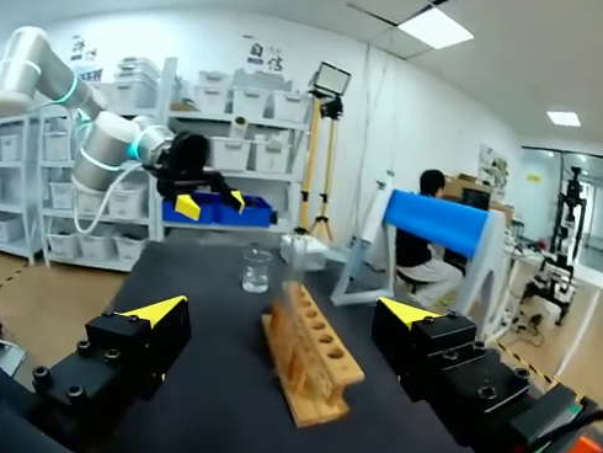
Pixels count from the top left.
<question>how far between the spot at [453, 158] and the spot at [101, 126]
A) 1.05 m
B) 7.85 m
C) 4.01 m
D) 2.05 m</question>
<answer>C</answer>
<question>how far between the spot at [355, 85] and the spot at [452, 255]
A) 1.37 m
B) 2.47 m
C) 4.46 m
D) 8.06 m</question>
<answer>B</answer>
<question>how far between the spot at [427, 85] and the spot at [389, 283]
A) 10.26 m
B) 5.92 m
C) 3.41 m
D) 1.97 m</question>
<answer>C</answer>
